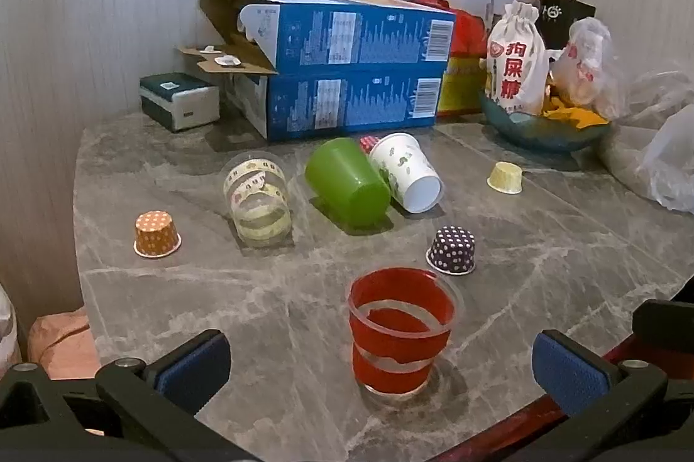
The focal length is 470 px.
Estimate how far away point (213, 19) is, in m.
0.730
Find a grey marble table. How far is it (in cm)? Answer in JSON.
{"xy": [538, 234], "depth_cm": 52.3}
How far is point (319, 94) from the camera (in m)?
0.658
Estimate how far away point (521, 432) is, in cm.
31.3
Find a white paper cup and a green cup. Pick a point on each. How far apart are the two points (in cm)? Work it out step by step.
White paper cup: pixel (406, 171), depth ≈ 50.9 cm
Green cup: pixel (347, 184), depth ≈ 46.6 cm
Offset across the image ≈ 6.3 cm
Depth offset = 50.9 - 46.6 = 4.3 cm
Total distance = sqrt(offset across the image^2 + depth offset^2) = sqrt(6.3^2 + 4.3^2) = 7.6 cm
